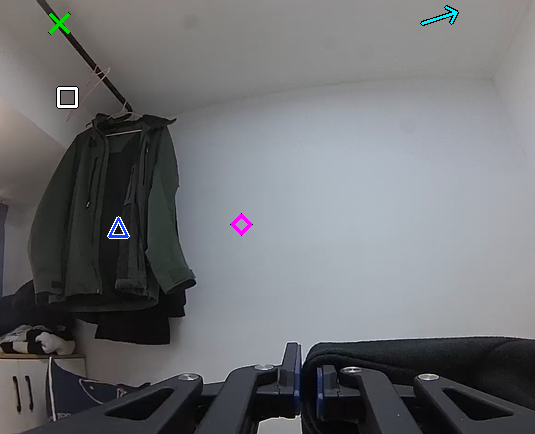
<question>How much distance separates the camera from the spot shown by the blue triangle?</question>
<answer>1.25 metres</answer>
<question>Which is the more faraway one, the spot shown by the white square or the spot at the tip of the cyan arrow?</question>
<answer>The spot shown by the white square</answer>
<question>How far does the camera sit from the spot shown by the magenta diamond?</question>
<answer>1.44 metres</answer>
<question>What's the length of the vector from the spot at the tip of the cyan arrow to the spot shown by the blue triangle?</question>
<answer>1.65 metres</answer>
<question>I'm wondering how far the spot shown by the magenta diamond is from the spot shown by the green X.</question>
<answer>1.20 metres</answer>
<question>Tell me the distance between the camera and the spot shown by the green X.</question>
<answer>1.06 metres</answer>
